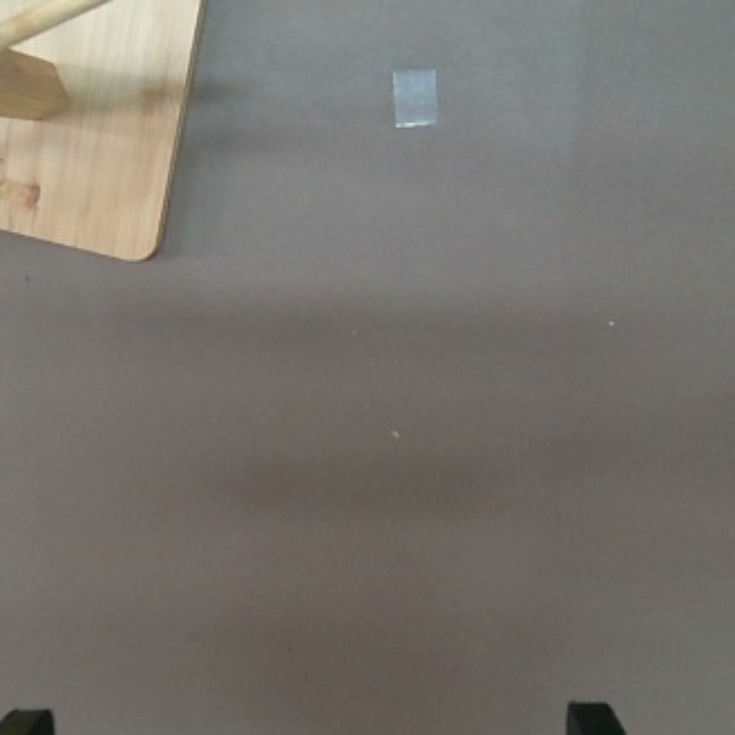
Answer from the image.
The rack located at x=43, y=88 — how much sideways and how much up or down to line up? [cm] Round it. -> left: 16cm / up: 20cm
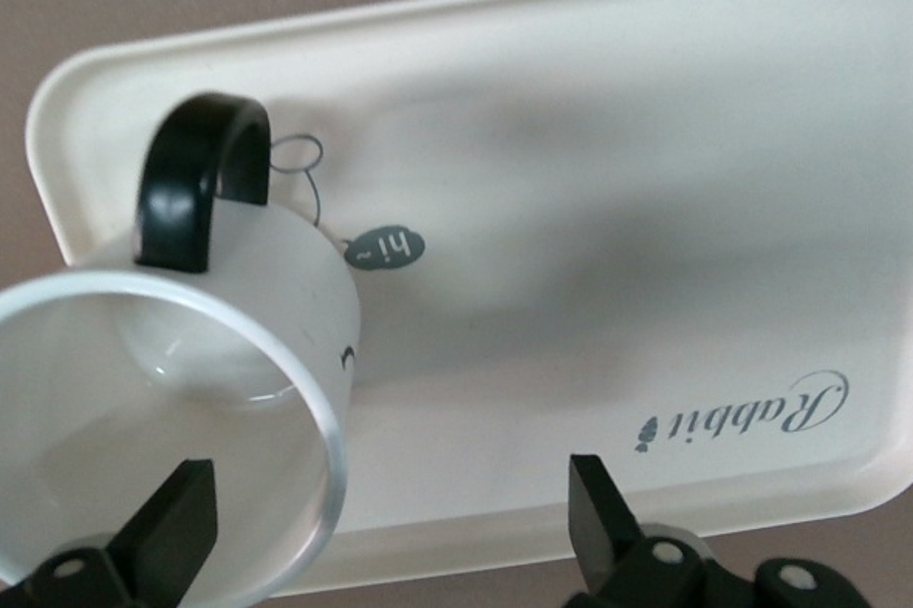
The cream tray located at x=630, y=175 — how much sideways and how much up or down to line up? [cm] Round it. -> right: 8cm / up: 8cm
